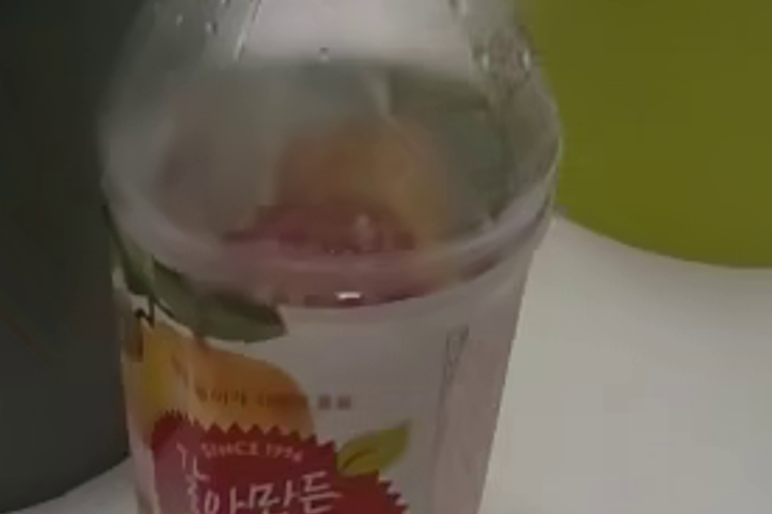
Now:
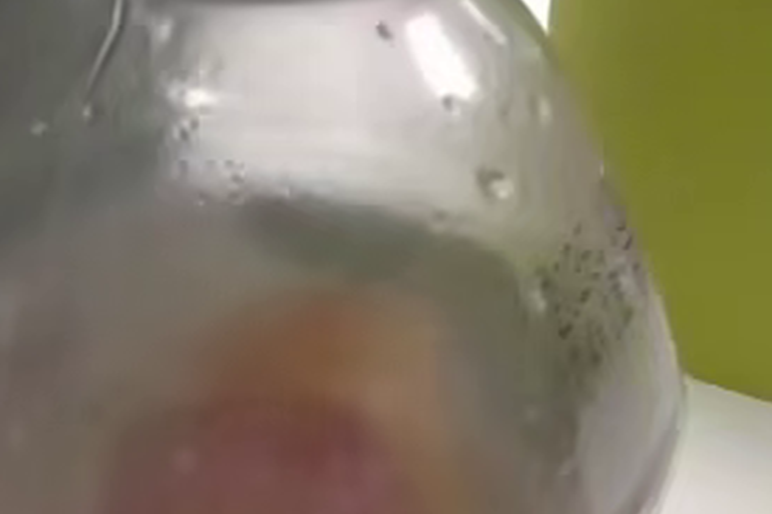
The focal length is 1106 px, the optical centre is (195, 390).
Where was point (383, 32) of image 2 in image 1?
out of view
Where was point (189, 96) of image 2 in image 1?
out of view
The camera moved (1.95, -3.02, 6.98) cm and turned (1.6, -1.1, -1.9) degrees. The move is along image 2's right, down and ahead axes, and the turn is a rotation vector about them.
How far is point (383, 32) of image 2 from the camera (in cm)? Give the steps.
Match in image 1: out of view, so can't triangulate
Estimated depth: about 6.2 cm
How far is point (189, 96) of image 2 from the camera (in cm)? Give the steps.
Match in image 1: out of view, so can't triangulate
Estimated depth: about 6.3 cm
